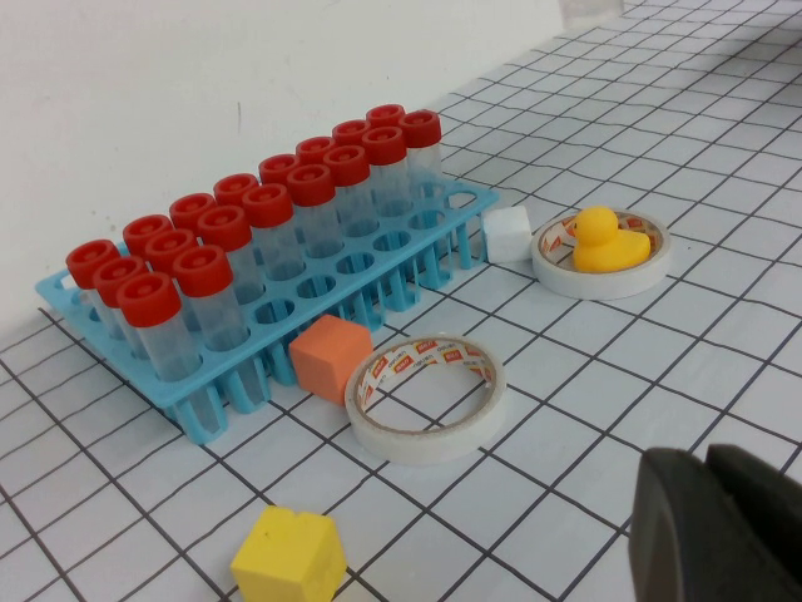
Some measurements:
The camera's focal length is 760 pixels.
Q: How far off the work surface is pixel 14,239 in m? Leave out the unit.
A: 0.062
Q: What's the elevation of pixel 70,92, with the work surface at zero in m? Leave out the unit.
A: 0.146
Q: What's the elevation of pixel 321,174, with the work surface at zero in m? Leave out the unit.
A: 0.103
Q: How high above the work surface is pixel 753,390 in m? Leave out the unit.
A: 0.000
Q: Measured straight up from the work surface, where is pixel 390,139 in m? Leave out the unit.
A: 0.108
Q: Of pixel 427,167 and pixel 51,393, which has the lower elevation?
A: pixel 51,393
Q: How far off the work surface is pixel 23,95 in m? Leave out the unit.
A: 0.155
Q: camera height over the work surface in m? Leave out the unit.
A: 0.295
